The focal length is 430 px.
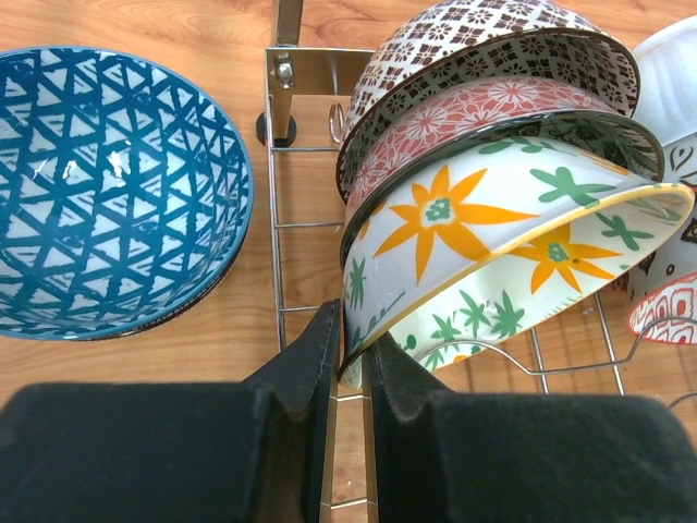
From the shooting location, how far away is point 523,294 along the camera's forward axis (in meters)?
0.166

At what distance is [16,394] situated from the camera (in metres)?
0.034

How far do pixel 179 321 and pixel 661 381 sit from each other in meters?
0.287

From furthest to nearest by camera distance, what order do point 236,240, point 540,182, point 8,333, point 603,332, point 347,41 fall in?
point 347,41 > point 603,332 > point 236,240 > point 8,333 > point 540,182

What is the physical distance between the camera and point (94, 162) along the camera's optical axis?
0.191 m

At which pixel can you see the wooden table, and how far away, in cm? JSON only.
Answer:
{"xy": [131, 360], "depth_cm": 20.2}

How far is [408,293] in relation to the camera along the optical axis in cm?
10.0

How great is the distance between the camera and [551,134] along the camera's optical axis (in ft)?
0.393

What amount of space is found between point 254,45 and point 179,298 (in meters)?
0.196

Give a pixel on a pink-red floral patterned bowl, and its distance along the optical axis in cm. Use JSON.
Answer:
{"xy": [479, 114], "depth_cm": 11.3}

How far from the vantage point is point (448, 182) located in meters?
0.107

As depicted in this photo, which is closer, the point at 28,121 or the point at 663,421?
the point at 663,421

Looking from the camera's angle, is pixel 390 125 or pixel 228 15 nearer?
pixel 390 125

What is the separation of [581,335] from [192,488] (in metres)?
0.275

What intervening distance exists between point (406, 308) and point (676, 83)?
14.9 centimetres

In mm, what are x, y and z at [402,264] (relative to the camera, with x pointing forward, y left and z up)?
(105, -12, 0)

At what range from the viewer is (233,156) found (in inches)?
6.76

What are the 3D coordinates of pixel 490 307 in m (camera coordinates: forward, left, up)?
(0.170, -0.054, -0.017)

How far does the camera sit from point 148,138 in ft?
0.636
